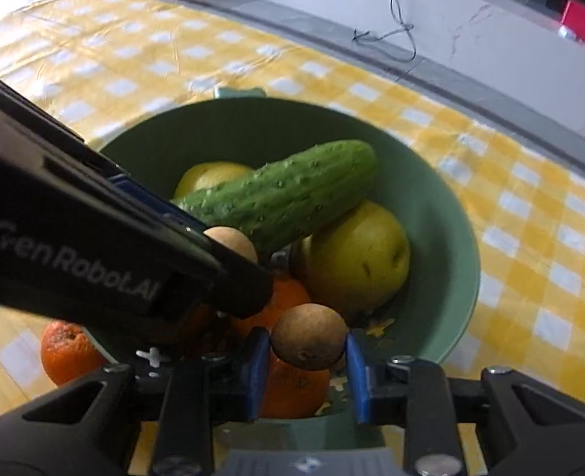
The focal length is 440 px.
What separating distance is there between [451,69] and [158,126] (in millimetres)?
1494

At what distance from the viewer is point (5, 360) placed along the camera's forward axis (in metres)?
0.20

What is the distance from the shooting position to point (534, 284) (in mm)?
288

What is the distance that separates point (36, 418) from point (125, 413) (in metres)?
0.02

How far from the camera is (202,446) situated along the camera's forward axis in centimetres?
6.3

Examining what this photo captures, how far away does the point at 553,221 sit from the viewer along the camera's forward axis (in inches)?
13.39

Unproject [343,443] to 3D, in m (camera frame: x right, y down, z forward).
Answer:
(0.015, 0.064, 0.128)

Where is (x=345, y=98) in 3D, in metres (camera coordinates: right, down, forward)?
(0.052, -0.138, 0.423)

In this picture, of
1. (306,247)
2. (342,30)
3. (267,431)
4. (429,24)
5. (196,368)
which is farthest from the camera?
(342,30)

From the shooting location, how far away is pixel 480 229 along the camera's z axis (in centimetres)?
32.0

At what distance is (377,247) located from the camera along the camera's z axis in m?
0.22

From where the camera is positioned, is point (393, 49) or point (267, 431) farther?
point (393, 49)

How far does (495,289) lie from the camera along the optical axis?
0.28 metres

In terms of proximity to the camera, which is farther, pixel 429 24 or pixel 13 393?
pixel 429 24

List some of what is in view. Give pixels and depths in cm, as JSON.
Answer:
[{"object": "green bowl", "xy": [440, 220], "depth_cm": 22.2}, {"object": "cucumber", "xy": [280, 196], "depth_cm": 19.2}]

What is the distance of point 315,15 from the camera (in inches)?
64.11

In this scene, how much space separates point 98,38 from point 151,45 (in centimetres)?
8.0

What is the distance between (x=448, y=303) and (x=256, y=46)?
400 mm
